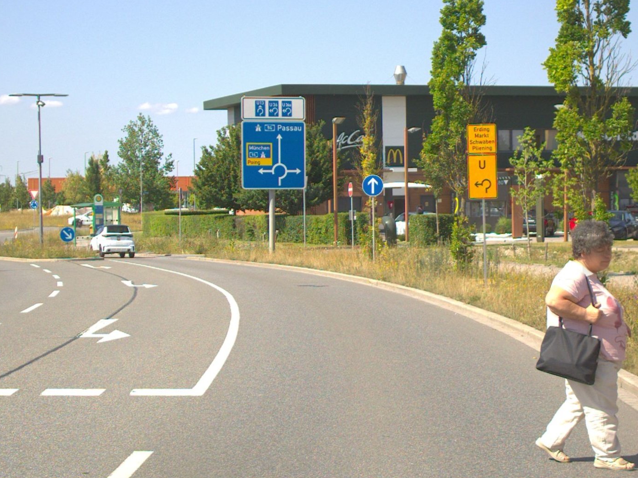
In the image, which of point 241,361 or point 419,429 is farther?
point 241,361

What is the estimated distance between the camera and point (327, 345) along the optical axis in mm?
18961

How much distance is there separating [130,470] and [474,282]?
1997 cm

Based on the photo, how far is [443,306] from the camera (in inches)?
1078

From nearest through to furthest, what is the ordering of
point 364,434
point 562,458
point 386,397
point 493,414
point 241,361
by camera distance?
point 562,458 → point 364,434 → point 493,414 → point 386,397 → point 241,361

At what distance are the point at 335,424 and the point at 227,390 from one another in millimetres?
2409

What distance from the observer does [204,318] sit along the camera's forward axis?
23887 mm

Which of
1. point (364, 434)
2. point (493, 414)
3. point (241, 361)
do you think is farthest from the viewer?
point (241, 361)

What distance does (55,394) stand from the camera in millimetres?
13336

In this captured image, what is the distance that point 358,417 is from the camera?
11.9 meters

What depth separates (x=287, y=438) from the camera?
10.9 meters

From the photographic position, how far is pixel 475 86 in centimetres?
3351

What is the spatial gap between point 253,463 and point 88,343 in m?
9.32

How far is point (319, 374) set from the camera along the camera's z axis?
1518cm

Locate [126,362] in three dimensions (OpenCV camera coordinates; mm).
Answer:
(-1984, 1268, 16269)

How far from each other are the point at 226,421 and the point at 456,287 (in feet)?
61.6

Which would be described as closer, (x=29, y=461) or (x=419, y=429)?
(x=29, y=461)

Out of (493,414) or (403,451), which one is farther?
(493,414)

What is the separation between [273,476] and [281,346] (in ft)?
30.5

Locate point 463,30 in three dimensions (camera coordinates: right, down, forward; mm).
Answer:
(3115, -4469, 34116)

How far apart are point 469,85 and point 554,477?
2517 centimetres

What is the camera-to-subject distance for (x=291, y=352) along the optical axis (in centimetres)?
1791

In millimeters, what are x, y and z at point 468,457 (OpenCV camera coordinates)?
(960, 1397, 10155)
